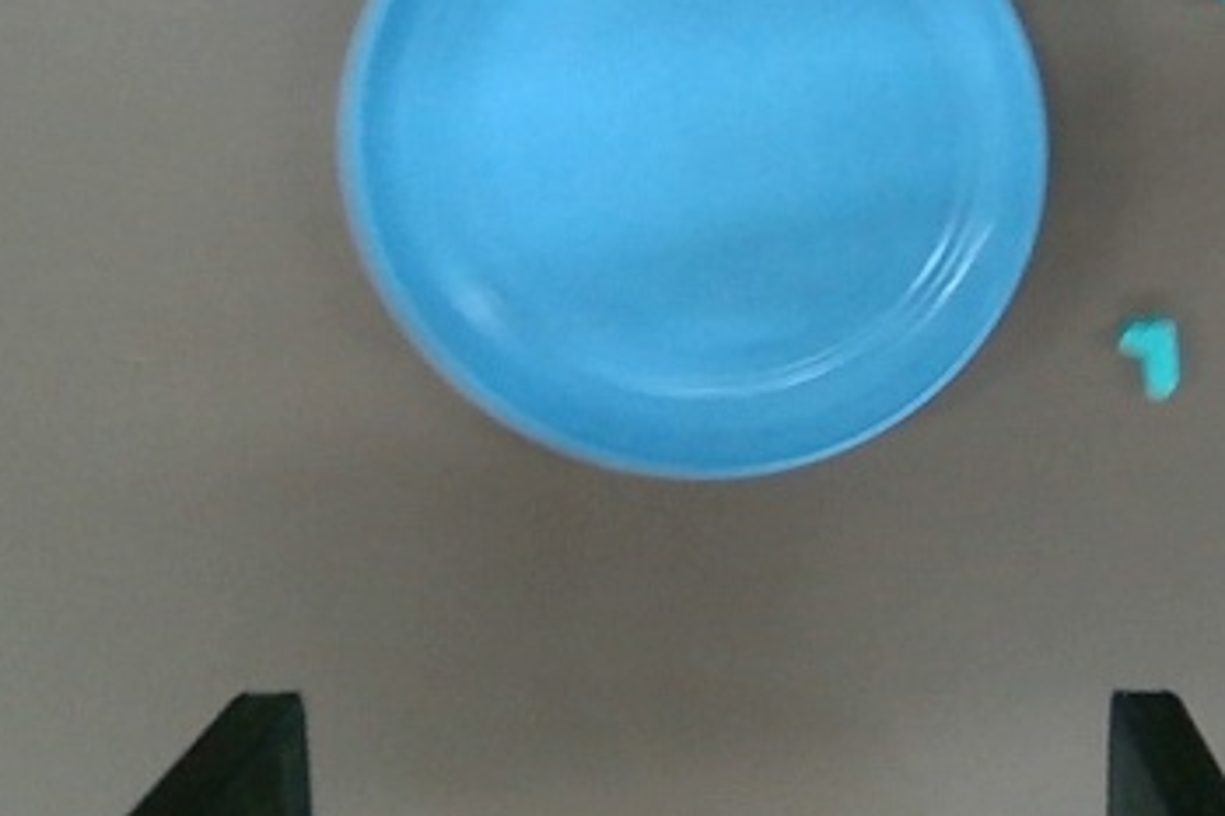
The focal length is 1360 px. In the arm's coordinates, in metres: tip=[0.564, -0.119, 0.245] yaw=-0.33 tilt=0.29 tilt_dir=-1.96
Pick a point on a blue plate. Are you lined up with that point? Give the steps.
Blue plate: at (691, 141)
Where the gripper would land: (774, 103)
Offset right in the image ≈ -0.025 m
Offset up in the image ≈ -0.011 m
Image right, in the arm's axes = (cos(yaw), sin(yaw)) = (cos(-0.33), sin(-0.33)) = (0.946, -0.324)
Image up, in the arm's axes = (-sin(yaw), cos(yaw)) = (0.324, 0.946)
Move = offset right × image right + offset up × image up = -0.025 × (0.946, -0.324) + (-0.011) × (0.324, 0.946) = (-0.027, -0.002) m
Target = tip + move = (0.564, -0.119) + (-0.027, -0.002) = (0.537, -0.121) m
Distance to move = √((-0.027)² + (-0.002)²) = 0.027 m
Lined up (within 0.02 m)? 0.027 ≥ 0.02, so no
